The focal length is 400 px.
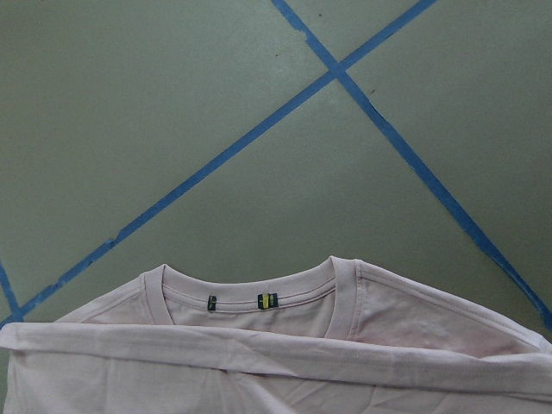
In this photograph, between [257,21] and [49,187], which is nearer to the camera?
[257,21]

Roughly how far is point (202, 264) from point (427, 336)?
0.633 ft

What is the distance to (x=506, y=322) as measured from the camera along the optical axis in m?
0.276

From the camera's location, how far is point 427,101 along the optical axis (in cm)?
33.2

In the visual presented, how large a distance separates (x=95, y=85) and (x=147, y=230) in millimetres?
182

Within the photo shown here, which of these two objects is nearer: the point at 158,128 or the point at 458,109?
the point at 458,109

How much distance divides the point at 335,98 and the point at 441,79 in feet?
0.291

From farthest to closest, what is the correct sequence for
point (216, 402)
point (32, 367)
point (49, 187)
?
point (49, 187) → point (32, 367) → point (216, 402)

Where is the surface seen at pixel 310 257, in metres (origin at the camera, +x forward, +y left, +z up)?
(0.331, -0.027, -0.043)

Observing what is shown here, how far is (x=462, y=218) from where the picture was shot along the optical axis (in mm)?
305

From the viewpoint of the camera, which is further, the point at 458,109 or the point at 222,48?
the point at 222,48

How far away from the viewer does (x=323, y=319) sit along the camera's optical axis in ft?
1.043

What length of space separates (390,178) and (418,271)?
77 millimetres

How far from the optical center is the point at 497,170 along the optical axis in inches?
12.03

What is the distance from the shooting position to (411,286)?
0.300 meters

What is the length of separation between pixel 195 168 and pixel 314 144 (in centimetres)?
11.5

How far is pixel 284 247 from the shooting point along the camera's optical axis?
1.112 feet

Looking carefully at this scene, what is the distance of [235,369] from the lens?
12.94 inches

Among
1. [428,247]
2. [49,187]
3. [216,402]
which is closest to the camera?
[428,247]

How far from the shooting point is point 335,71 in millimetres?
361

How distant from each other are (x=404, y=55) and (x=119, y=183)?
0.293 metres

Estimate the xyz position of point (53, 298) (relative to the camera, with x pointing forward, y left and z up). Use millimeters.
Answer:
(392, 221, -92)

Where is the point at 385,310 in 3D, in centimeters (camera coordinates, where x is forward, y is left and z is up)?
(30.4, -8.2, -8.0)
